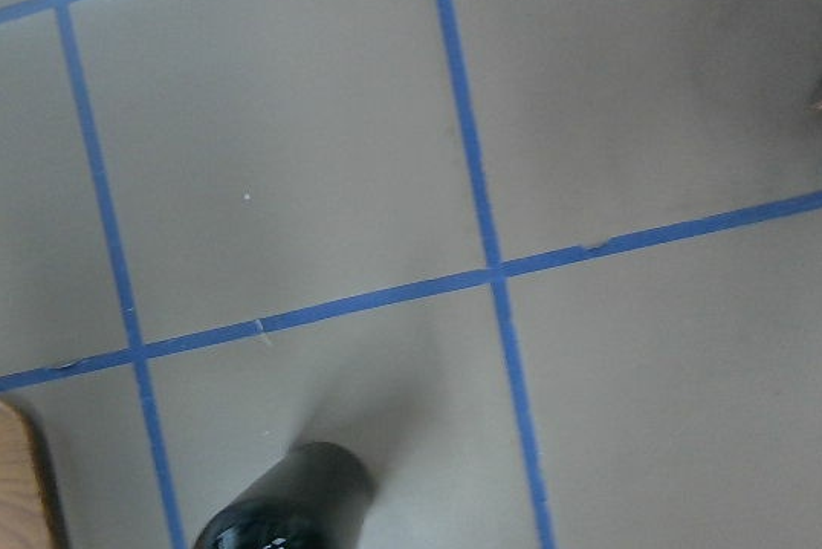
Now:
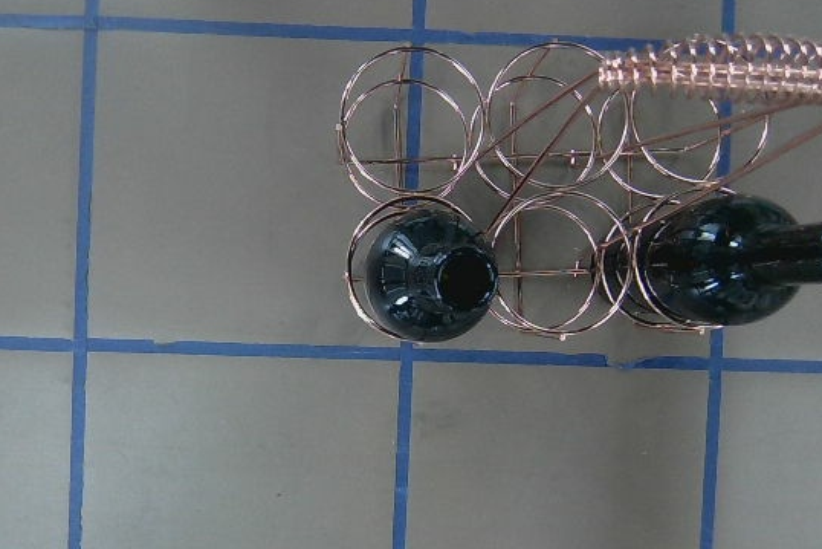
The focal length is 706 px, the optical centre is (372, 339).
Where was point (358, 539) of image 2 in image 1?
out of view
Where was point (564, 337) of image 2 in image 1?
out of view
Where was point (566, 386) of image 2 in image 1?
out of view
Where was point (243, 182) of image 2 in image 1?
[648, 27]
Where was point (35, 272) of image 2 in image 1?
[425, 201]
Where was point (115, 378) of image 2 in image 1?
[545, 298]
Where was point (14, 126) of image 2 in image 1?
[362, 38]
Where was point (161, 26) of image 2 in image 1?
out of view
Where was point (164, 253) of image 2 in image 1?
[570, 138]
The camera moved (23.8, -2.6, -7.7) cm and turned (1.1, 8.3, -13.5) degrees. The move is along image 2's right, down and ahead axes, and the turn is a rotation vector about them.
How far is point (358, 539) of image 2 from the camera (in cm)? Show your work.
In image 1: out of view, so can't triangulate
Estimated depth ≈ 53.7 cm
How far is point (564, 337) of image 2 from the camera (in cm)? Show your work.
In image 1: out of view, so can't triangulate
Estimated depth ≈ 53.4 cm
